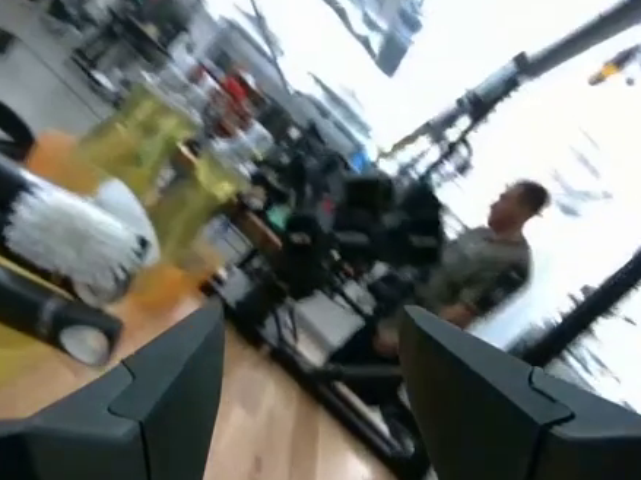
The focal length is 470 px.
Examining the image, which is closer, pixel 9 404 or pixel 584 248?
pixel 9 404

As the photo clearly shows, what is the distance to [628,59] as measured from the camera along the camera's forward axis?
3446 millimetres

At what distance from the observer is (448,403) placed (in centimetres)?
8.4

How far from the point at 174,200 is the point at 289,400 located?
12.11 inches

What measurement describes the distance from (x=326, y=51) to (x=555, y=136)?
2.253m

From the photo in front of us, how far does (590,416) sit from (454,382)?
22 millimetres

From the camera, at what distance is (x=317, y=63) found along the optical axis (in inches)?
187.60

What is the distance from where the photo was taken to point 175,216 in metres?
0.552

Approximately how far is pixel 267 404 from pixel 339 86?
4518 mm

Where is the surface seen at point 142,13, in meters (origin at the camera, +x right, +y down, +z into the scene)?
(-1.886, -2.394, 4.853)

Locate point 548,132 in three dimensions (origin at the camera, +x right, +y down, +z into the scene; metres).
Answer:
(1.759, -0.840, 3.848)

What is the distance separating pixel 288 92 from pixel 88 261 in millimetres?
4783

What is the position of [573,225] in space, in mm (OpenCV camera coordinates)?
(1923, -110, 3797)

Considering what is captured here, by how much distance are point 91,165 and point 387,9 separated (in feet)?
15.072

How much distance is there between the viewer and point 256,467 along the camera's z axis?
44.0cm

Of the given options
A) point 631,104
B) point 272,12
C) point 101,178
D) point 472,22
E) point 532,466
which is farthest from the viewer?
point 272,12

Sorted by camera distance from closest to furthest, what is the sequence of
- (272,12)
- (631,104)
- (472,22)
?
(631,104), (472,22), (272,12)

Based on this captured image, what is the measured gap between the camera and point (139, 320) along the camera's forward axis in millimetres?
483

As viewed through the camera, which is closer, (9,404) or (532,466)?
(532,466)

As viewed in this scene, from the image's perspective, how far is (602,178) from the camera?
12.272ft

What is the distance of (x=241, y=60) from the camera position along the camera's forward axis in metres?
4.832

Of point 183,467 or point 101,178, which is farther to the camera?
point 101,178

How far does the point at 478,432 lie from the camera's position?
0.248ft
